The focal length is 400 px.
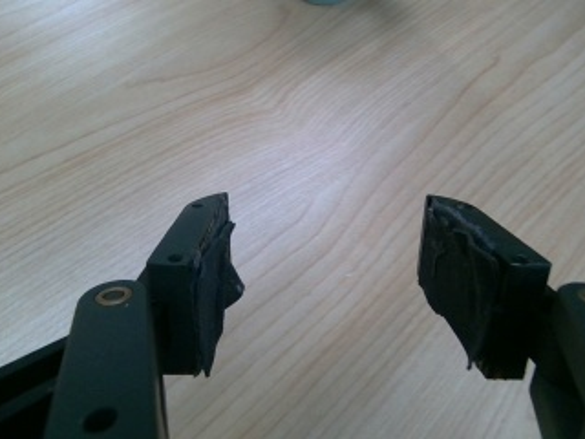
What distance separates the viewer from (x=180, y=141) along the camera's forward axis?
0.575ft

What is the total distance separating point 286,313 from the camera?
0.522 feet

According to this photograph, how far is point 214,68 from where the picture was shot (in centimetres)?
19.3

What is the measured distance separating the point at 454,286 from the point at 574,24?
277 millimetres

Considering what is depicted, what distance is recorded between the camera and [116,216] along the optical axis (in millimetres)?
158

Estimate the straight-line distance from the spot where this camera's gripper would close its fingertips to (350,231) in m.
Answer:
0.068

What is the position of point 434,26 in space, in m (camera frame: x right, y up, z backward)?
(0.084, 0.114, -0.235)

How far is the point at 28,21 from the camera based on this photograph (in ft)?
0.592

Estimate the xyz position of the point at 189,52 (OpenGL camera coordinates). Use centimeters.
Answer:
(-5.1, 8.2, -19.3)

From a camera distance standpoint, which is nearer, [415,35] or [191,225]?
[191,225]

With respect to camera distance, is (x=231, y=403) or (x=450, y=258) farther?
(x=231, y=403)

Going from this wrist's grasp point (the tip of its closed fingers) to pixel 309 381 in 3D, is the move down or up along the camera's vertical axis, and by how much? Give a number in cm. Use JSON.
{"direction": "down", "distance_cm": 6.0}

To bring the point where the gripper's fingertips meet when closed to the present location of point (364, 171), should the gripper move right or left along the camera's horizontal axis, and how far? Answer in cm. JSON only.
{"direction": "right", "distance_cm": 2.6}

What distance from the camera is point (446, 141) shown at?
20.7 centimetres

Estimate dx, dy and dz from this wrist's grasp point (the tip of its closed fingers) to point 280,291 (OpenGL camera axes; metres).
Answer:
(-0.013, -0.027, -0.050)

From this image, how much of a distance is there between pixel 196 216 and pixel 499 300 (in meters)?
0.066

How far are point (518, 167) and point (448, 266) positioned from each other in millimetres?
152

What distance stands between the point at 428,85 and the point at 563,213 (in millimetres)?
98

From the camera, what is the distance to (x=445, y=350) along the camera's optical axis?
0.550ft

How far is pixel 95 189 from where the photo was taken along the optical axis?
16.0cm

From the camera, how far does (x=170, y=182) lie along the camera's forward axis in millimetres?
168

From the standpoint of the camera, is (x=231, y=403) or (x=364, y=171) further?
(x=364, y=171)

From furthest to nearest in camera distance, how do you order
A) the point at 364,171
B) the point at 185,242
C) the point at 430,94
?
1. the point at 430,94
2. the point at 364,171
3. the point at 185,242

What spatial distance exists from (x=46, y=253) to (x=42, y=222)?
0.042ft

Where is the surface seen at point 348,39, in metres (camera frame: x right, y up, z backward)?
(0.031, 0.099, -0.217)

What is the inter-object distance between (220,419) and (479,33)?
0.829 ft

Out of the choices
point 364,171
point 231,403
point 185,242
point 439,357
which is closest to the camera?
point 185,242
